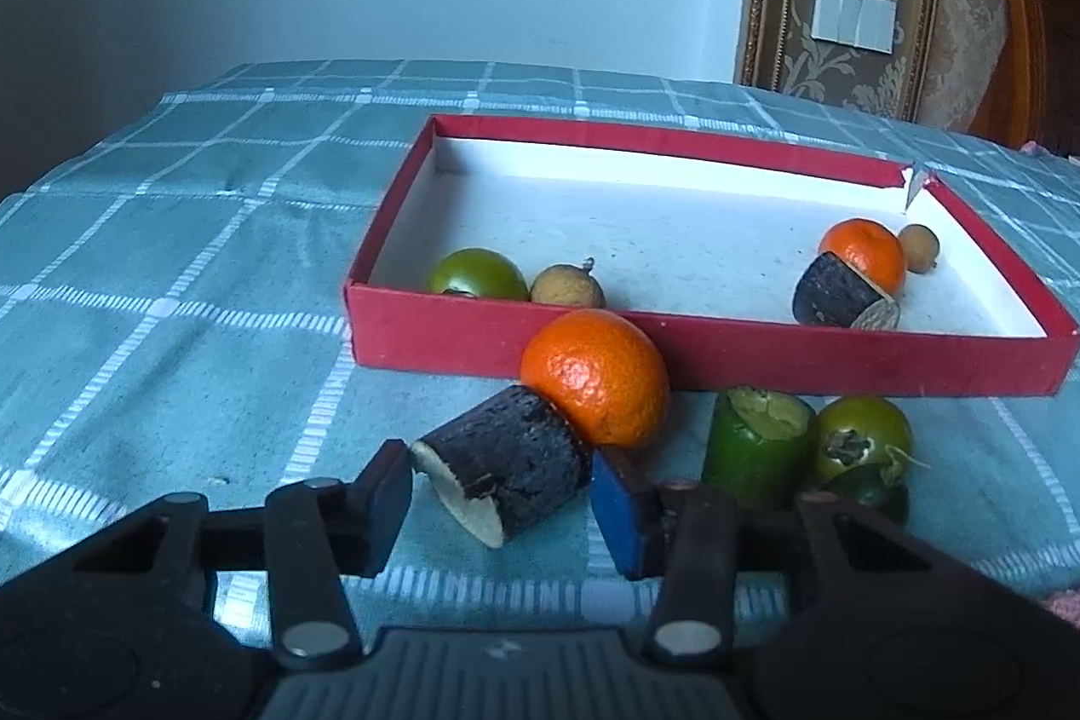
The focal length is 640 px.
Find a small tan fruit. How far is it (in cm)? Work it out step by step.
Position in the image: (571, 287)
Endpoints: (532, 283), (598, 283)
Apparent size = 598 - 532 = 66 px
Physical size ~ 2.3 cm
Distance from the camera = focal length * physical size / apparent size = 640 * 2.3 / 66 = 22.3 cm
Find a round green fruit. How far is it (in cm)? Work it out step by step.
Position in the image: (476, 272)
Endpoints: (433, 270), (521, 275)
Apparent size = sqrt((521 - 433)**2 + (275 - 270)**2) = 88 px
Physical size ~ 3.1 cm
Distance from the camera = focal length * physical size / apparent size = 640 * 3.1 / 88 = 22.5 cm
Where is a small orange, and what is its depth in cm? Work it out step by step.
Position in the image: (589, 360)
Endpoints: (546, 325), (659, 426)
Apparent size = sqrt((659 - 546)**2 + (426 - 325)**2) = 152 px
Physical size ~ 4.2 cm
Distance from the camera = focal length * physical size / apparent size = 640 * 4.2 / 152 = 17.7 cm
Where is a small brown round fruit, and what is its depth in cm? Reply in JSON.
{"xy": [921, 244], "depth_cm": 28.8}
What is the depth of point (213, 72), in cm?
77.0
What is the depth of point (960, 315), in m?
0.264
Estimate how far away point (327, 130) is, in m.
0.438
